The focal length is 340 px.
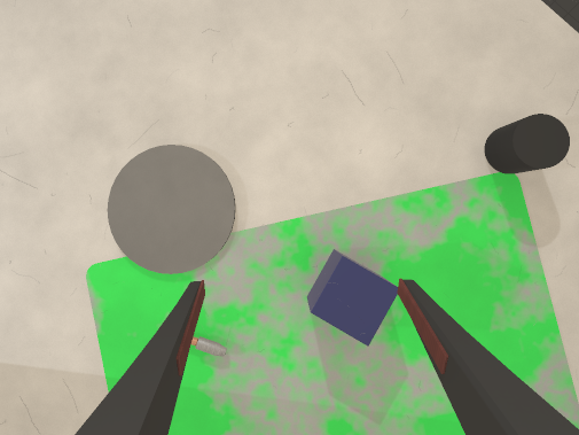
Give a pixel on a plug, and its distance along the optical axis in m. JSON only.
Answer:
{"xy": [209, 346], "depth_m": 0.252}

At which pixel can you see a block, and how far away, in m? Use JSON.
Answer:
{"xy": [351, 297], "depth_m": 0.220}

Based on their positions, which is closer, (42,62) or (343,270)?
(343,270)

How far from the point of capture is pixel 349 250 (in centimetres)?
26.0

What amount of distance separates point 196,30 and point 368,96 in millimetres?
144

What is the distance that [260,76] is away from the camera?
258 millimetres

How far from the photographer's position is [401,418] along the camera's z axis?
0.862ft

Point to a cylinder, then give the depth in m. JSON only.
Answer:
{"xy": [527, 145], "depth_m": 0.228}

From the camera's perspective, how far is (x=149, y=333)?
0.260 metres

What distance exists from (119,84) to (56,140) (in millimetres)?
67

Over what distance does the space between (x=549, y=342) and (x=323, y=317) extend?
0.173 metres

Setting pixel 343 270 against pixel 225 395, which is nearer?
pixel 343 270

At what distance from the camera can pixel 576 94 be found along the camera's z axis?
0.261 meters

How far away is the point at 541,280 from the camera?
0.262 m

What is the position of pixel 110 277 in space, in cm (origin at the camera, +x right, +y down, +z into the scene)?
(-13.8, 4.5, 25.9)

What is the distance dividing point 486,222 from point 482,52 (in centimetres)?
12.7

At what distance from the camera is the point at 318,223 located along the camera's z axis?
260 millimetres

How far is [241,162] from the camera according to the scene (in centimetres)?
25.9

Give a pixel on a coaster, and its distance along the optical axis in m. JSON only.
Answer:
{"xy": [171, 209], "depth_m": 0.254}

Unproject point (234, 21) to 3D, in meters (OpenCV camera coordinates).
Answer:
(-0.043, -0.153, 0.257)
